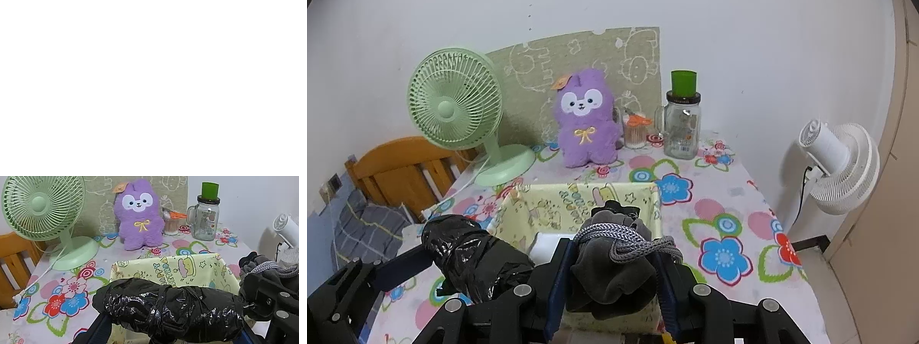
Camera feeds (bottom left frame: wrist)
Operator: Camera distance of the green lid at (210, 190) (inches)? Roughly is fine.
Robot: 17 in
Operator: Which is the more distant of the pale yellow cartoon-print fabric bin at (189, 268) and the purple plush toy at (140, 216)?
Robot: the purple plush toy
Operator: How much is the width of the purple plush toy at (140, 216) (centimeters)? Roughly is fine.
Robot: 14 cm
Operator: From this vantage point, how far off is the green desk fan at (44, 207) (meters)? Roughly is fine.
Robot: 0.26 m
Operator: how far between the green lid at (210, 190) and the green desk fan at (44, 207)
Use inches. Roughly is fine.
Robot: 17 in
